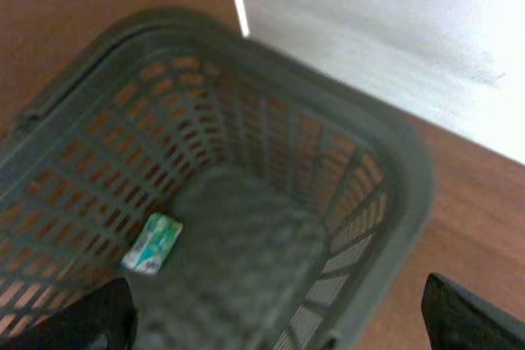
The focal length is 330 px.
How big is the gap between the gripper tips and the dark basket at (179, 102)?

Roughly 31.2 cm.

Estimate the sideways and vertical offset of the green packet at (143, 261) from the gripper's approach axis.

17.3 cm left / 20.6 cm down.

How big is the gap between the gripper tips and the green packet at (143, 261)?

Roughly 37.0 cm.

